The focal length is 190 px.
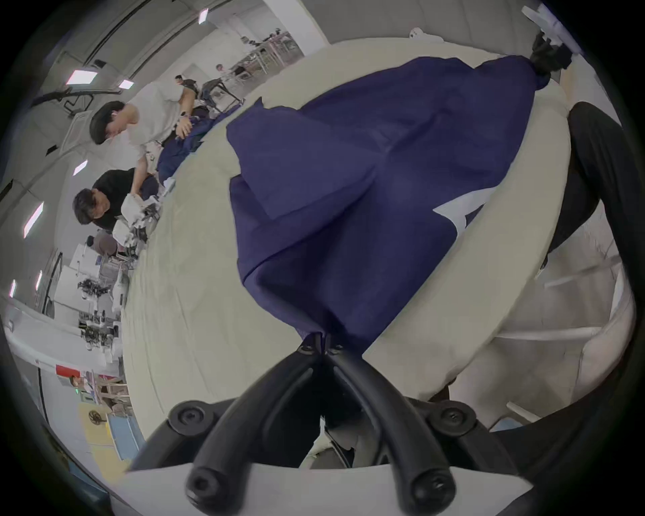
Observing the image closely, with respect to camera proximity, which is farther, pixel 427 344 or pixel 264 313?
pixel 264 313

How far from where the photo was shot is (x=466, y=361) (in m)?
0.106

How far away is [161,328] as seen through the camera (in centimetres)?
31.1

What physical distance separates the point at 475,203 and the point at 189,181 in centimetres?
70.0

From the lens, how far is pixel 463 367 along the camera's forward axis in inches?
4.18

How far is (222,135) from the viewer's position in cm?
50.5

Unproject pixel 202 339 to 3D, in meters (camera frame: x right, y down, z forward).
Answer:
(-0.181, 0.122, 0.235)

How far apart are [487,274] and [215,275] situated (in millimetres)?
329

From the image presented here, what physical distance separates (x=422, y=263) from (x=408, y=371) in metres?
0.087

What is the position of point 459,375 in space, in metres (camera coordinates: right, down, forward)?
(0.109, 0.093, 0.108)

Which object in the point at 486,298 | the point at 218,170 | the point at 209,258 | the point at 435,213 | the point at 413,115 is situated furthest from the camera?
the point at 218,170

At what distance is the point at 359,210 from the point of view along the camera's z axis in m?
0.177

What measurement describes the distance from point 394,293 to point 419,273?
1.02 inches

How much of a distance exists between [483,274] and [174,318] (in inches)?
18.42

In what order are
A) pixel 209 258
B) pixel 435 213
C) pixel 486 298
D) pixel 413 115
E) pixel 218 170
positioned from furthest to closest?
pixel 218 170
pixel 209 258
pixel 413 115
pixel 435 213
pixel 486 298

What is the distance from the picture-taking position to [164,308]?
0.322 meters

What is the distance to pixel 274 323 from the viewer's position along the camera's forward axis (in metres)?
0.192

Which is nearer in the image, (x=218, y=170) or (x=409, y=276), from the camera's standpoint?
(x=409, y=276)

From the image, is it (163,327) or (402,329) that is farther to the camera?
(163,327)

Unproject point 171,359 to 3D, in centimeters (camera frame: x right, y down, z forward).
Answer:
(-30.0, 20.1, 26.5)

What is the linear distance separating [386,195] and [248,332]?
0.695 ft

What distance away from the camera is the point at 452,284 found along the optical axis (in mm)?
132

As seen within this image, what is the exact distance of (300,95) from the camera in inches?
14.19
